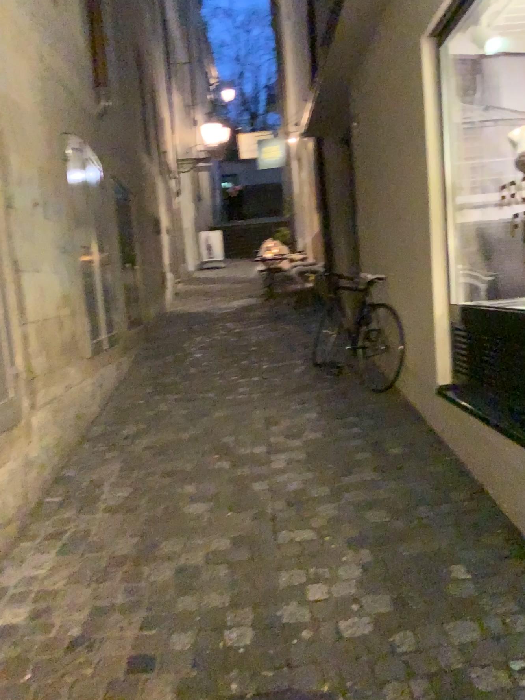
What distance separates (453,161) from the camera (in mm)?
3433

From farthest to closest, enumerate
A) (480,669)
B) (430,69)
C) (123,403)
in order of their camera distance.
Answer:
1. (123,403)
2. (430,69)
3. (480,669)

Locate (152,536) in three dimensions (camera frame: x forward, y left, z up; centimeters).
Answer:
(277, 49, -83)

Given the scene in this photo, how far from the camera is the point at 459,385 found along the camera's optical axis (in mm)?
3203

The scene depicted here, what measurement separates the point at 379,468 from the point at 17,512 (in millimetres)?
1808

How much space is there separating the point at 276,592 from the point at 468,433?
4.23 ft

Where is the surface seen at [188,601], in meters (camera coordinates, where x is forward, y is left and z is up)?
(2.29, 0.27, -0.92)

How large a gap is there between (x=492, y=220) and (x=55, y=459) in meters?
2.82

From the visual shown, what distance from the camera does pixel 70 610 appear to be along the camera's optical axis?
2250 millimetres

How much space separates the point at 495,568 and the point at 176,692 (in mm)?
1210

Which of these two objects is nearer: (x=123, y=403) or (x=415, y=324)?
(x=415, y=324)

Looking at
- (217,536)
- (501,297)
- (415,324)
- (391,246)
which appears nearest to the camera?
(217,536)

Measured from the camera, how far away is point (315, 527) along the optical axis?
9.06ft

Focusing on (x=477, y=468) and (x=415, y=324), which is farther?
(x=415, y=324)

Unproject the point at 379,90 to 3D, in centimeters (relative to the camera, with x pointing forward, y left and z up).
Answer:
(431, -81, 179)

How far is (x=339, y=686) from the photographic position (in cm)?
182

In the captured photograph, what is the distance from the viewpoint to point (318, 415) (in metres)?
4.26

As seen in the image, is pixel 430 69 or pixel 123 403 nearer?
pixel 430 69

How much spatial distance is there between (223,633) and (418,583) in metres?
0.72

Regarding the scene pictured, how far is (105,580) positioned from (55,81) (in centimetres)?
338

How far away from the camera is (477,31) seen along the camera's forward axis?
306 centimetres

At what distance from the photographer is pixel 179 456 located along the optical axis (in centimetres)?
370

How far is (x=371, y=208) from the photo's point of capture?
480cm
